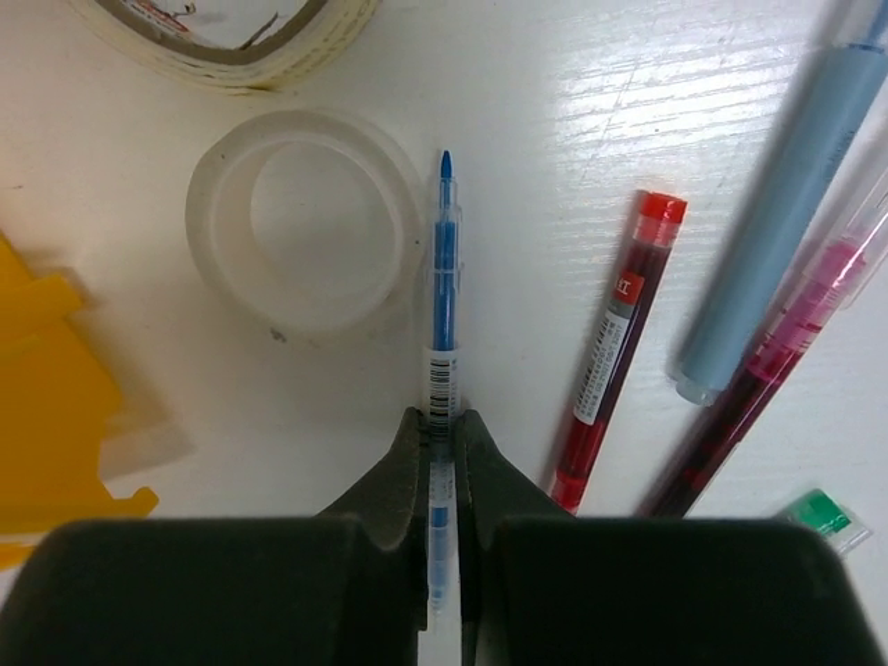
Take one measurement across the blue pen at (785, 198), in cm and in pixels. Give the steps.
True size: about 1.2 cm
Opposite edges: (763, 187), (814, 213)
Size in pixels = sqrt((814 - 763)^2 + (213 - 187)^2) = 57 px
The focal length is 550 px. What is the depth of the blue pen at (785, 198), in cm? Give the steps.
Distance = focal length * true size / size in pixels = 550 * 1.2 / 57 = 11.6 cm
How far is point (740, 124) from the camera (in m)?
0.117
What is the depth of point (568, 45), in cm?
11.3
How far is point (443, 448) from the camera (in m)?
0.143
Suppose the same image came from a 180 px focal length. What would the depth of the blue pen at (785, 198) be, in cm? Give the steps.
Distance = focal length * true size / size in pixels = 180 * 1.2 / 57 = 3.8 cm
